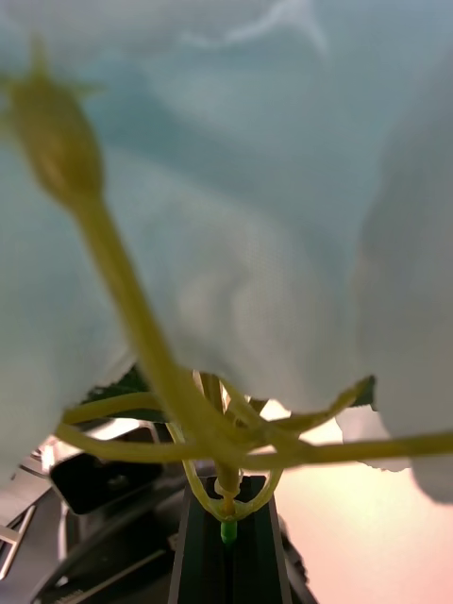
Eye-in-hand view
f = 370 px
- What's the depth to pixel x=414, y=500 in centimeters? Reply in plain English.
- The picture puts pixel x=414, y=500 at a depth of 36.5 centimeters.
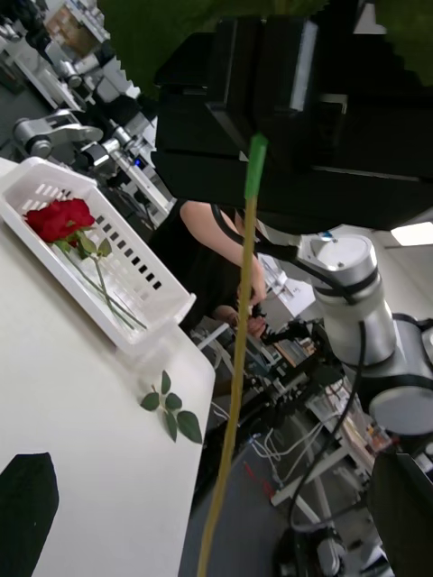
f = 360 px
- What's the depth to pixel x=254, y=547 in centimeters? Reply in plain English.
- The picture puts pixel x=254, y=547 at a depth of 193.8 centimeters.
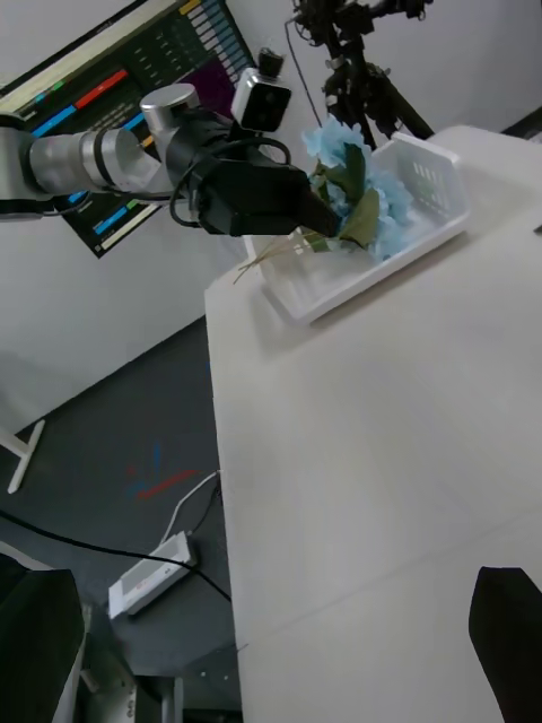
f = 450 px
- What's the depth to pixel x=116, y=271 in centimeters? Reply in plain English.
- The picture puts pixel x=116, y=271 at a depth of 259.4 centimeters.
